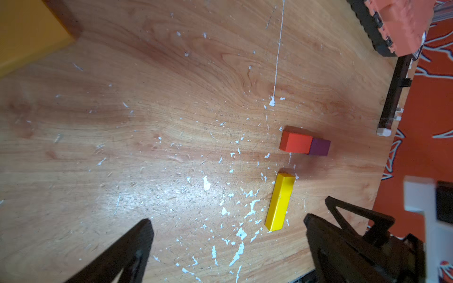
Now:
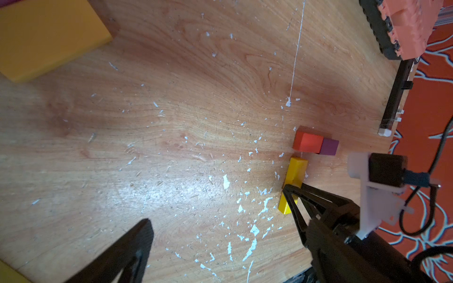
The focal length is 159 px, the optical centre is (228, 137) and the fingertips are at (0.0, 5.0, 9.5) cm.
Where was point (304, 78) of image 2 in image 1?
[289, 77]
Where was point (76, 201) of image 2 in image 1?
[43, 202]
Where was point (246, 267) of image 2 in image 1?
[234, 272]
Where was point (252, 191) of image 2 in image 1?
[237, 193]
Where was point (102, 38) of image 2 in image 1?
[60, 39]
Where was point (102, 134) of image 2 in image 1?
[68, 134]
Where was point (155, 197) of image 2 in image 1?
[129, 199]
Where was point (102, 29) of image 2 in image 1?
[61, 31]
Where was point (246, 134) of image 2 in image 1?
[227, 134]
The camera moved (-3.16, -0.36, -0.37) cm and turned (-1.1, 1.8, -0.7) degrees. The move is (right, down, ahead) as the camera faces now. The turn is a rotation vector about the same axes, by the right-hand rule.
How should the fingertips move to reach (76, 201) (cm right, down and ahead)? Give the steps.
Match in image 1: (43, 202)
Lens distortion: small
Corrected for the turn = (43, 202) rotated by (1.1, -1.8, 0.7) degrees = (32, 199)
Shift in x = 32 − 76 = -44 px
Pixels from centre = 32 − 228 = -196 px
Depth = (focal length × move right − pixels from centre × move ahead) ÷ shift = (159 × (-3.16) − (-196) × (-0.37)) ÷ (-44) = (-502.44 − 72.52) ÷ (-44) = -574.96 ÷ (-44) = 13.1 cm
Right of the camera ≈ -12.6 cm
Down from the camera ≈ 4.9 cm
Offset = (right, down, depth) − fingertips = (-12.6, 4.9, 13.1) − (0.0, 5.0, 9.5) = (-12.6, -0.1, 3.6) cm
Between the fingers? no
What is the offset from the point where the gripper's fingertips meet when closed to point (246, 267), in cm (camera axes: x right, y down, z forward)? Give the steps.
Match in image 1: (234, 272)
Lens distortion: small
Corrected for the turn = (234, 272) rotated by (1.1, -1.8, 0.7) degrees = (227, 267)
Shift in x = 227 − 246 = -19 px
Pixels from centre = 227 − 228 = -1 px
Depth = (focal length × move right − pixels from centre × move ahead) ÷ shift = (159 × (-3.16) − (-1) × (-0.37)) ÷ (-19) = (-502.44 − 0.37) ÷ (-19) = -502.81 ÷ (-19) = 26.5 cm
Right of the camera ≈ 3.0 cm
Down from the camera ≈ 20.4 cm
Offset = (right, down, depth) − fingertips = (3.0, 20.4, 26.5) − (0.0, 5.0, 9.5) = (3.0, 15.4, 17.0) cm
Between the fingers? no
